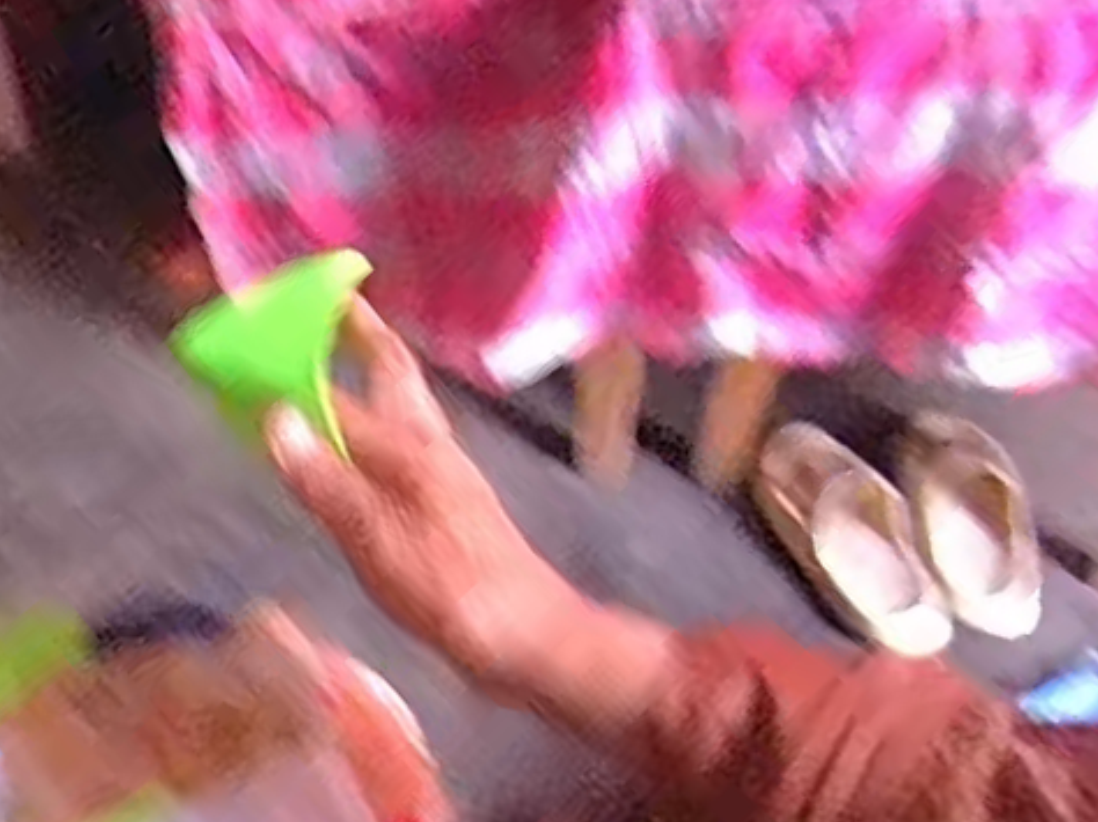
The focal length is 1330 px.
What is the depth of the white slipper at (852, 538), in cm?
112.6
